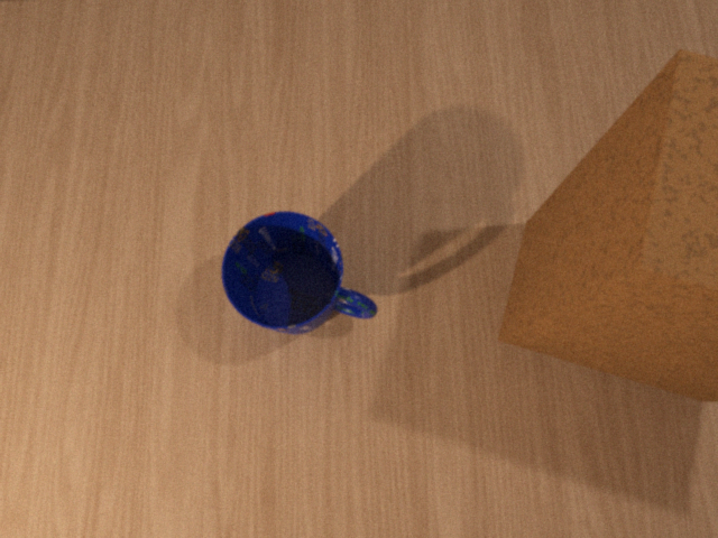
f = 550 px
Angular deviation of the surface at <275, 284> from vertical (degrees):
90 deg
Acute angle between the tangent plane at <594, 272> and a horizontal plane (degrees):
90 deg
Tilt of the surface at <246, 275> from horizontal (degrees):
84 deg
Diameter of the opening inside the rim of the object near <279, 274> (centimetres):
7.7 centimeters
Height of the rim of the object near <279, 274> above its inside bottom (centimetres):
7.8 centimeters
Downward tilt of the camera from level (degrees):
76 deg
